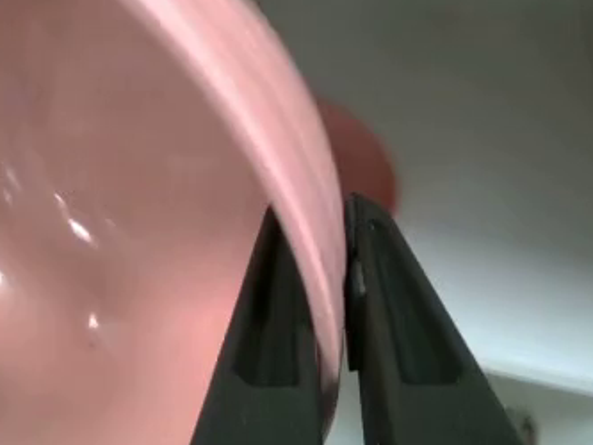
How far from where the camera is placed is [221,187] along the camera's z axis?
0.139 metres

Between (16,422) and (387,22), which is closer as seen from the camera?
(16,422)

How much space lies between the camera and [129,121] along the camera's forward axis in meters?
0.140

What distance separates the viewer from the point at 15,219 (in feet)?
0.522

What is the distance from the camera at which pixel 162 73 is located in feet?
0.417

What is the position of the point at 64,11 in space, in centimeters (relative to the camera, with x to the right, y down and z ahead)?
(-4.9, -4.4, 12.1)

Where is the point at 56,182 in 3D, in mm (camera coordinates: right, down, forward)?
(-65, -11, 156)

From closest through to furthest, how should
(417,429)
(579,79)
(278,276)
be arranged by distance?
(417,429)
(278,276)
(579,79)

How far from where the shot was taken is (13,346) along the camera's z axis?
0.530 ft

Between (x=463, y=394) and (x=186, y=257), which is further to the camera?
(x=186, y=257)

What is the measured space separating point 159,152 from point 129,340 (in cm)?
5.6

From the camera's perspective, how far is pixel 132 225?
15.7 centimetres

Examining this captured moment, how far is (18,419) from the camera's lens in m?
0.155

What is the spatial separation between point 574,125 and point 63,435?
39.4cm

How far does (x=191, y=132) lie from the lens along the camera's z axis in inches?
5.32

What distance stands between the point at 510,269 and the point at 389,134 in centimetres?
12.3

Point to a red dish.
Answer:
(360, 155)

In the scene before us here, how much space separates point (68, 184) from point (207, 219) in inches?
1.65
